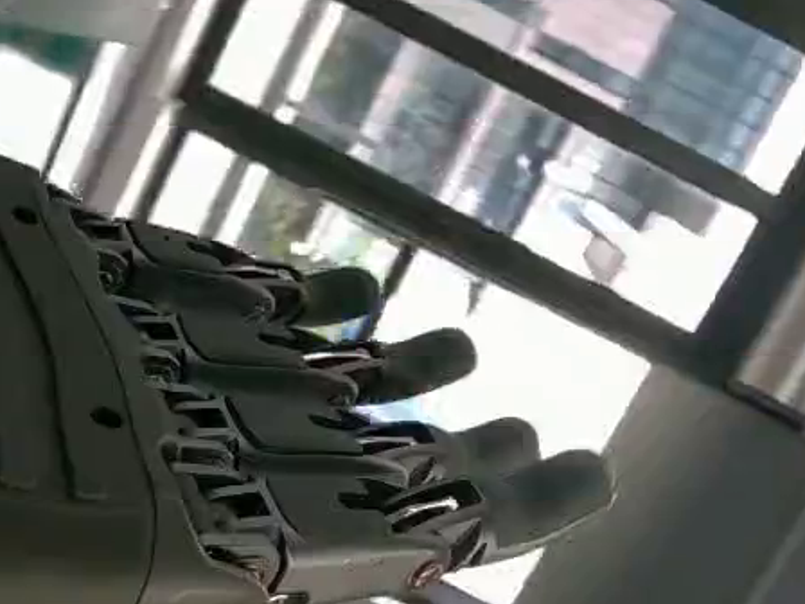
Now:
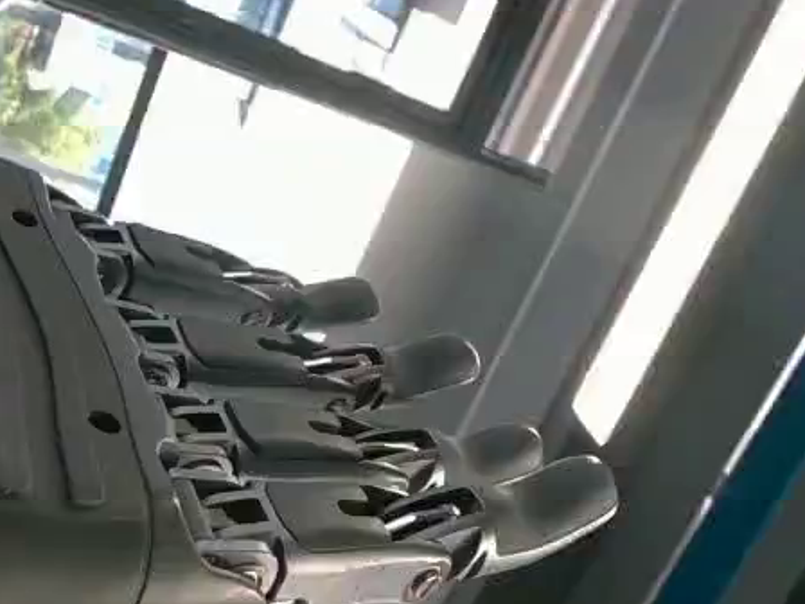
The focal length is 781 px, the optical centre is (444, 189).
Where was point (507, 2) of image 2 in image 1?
[768, 222]
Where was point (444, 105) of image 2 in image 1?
[689, 326]
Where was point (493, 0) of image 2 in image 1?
[750, 219]
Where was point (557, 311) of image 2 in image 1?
out of view
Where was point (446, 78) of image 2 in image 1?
[692, 296]
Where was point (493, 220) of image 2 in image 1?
[736, 462]
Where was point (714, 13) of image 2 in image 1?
out of view
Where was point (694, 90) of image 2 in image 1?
out of view
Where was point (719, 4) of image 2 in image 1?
out of view
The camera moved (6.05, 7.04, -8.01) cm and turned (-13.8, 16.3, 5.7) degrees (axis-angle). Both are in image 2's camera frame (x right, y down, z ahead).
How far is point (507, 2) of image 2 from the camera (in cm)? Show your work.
Match in image 1: (768, 222)
Lens distortion: small
Without the rotation = (768, 222) rotated by (13.8, -16.3, -5.7) degrees = (525, 15)
Disparity in x = 525 − 507 = 18 px
Pixels from centre = 525 − 444 = 81 px
Depth = (focal length × move right − pixels from centre × move ahead) ÷ disparity = (781 × 6.05 − 81 × (-8.01)) ÷ 18 = (4725.05 − (-648.81)) ÷ 18 = 5373.86 ÷ 18 = 298.5 cm
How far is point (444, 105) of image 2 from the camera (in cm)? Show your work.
Match in image 1: (689, 326)
Lens distortion: small
Without the rotation = (689, 326) rotated by (13.8, -16.3, -5.7) degrees = (460, 121)
Disparity in x = 460 − 444 = 16 px
Pixels from centre = 460 − 444 = 16 px
Depth = (focal length × move right − pixels from centre × move ahead) ÷ disparity = (781 × 6.05 − 16 × (-8.01)) ÷ 16 = (4725.05 − (-128.16)) ÷ 16 = 4853.21 ÷ 16 = 303.3 cm
